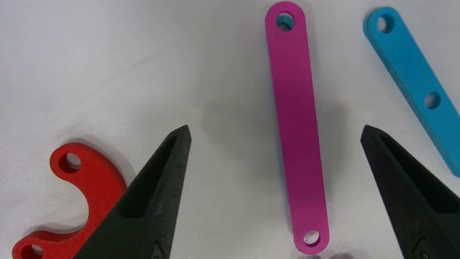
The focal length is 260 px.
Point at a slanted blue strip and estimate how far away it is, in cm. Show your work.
Position in the image: (425, 91)
Edges: (410, 105), (441, 85)
Size in the image = √((441 − 410)² + (105 − 85)²) = 37 px
Physical size ≈ 2.0 cm
Distance from the camera = focal length × physical size / size in the image = 260 × 2.0 / 37 = 14.1 cm
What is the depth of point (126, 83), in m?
0.134
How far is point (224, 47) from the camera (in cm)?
13.7
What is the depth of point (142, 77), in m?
0.134
